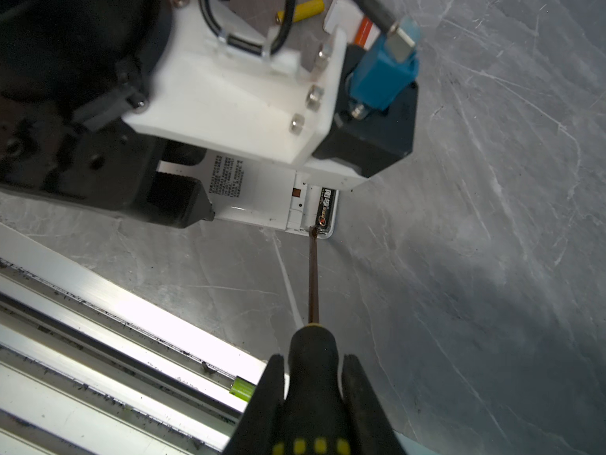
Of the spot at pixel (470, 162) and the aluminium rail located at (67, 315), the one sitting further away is the spot at pixel (470, 162).
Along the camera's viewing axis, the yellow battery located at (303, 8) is 21.9 cm out.
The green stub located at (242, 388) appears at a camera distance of 19.9 cm.
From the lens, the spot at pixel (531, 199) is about 23.2 cm away.
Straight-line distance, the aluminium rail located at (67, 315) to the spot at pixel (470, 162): 33.9 cm.
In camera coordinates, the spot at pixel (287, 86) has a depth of 8.6 cm.
